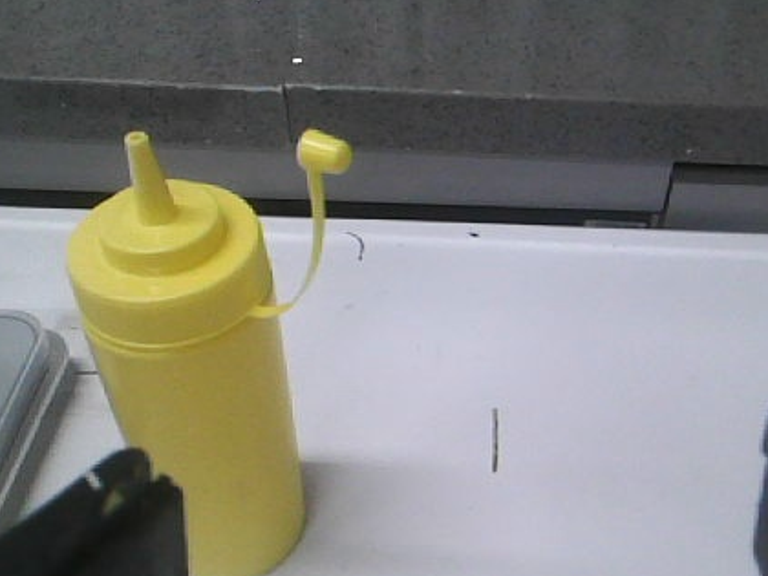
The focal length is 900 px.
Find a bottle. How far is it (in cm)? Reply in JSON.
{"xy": [169, 258], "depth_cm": 27.0}
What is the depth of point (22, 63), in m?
0.51
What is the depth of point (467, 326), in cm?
48.9
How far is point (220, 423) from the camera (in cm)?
30.5
